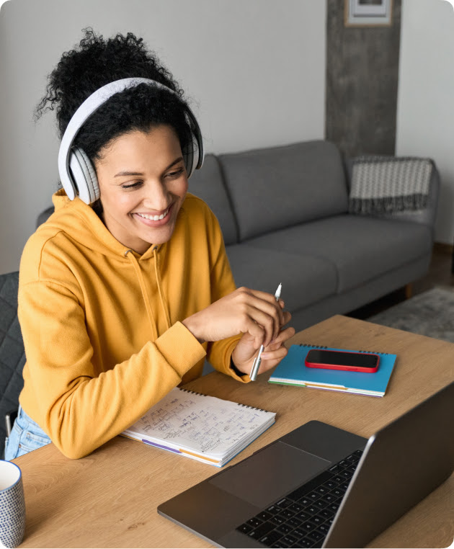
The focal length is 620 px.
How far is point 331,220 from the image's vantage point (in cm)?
360

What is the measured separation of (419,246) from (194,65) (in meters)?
1.56

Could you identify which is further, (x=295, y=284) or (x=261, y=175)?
(x=261, y=175)

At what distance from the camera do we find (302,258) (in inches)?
113

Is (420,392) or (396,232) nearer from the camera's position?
(420,392)

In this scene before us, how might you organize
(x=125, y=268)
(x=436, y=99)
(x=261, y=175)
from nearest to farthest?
(x=125, y=268) < (x=261, y=175) < (x=436, y=99)

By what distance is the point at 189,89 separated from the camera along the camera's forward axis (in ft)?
10.5

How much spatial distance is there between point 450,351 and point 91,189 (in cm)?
77

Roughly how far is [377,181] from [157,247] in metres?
2.68

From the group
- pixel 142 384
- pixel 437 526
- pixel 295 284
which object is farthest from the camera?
pixel 295 284

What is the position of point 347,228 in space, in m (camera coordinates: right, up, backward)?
(0.66, 0.26, -3.39)

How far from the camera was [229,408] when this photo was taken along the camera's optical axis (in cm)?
105

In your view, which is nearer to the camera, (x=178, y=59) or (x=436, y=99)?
(x=178, y=59)

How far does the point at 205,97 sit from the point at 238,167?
16.7 inches

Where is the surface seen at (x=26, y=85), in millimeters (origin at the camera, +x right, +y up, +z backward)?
(-836, 788, -2572)

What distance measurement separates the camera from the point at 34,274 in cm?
104

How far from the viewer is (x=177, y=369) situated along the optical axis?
3.21 ft

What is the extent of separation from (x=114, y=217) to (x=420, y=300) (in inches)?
109

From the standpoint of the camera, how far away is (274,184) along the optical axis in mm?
3350

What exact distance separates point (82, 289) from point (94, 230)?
0.12 metres

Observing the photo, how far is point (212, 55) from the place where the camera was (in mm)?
3277

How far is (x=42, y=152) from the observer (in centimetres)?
271

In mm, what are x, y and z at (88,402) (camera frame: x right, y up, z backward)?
(-212, -196, -947)
